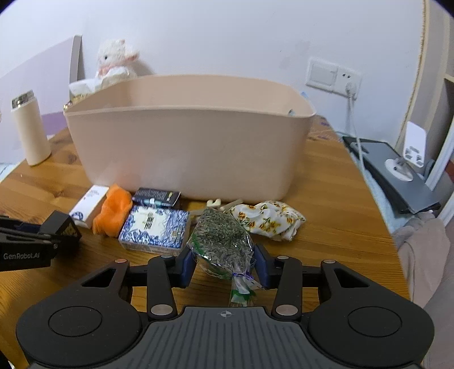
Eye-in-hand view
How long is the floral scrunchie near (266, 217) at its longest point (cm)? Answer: 7.5 centimetres
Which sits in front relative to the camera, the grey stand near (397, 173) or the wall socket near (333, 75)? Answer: the grey stand
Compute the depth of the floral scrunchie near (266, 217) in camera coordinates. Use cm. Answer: 20.7 centimetres
